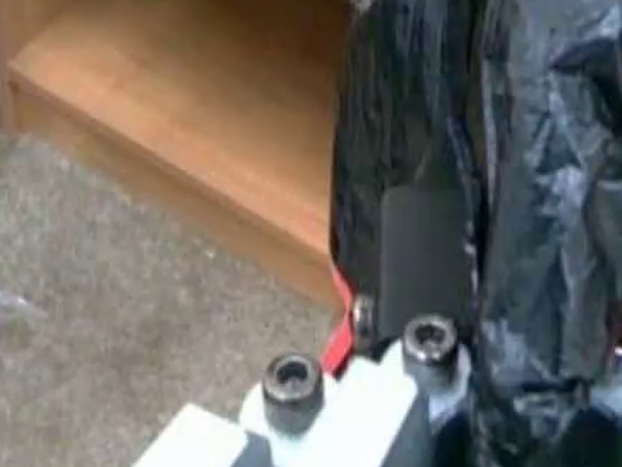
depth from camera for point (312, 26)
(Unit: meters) The camera is 0.809 m from point (312, 26).
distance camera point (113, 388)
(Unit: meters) Around 0.618 m.
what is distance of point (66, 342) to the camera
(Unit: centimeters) Depth: 63.0 cm.
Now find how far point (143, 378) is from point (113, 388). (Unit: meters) That's roughly 0.024 m.
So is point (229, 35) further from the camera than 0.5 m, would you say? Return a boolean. true
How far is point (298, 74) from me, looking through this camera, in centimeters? It's roughly 76.1 cm from the lens.
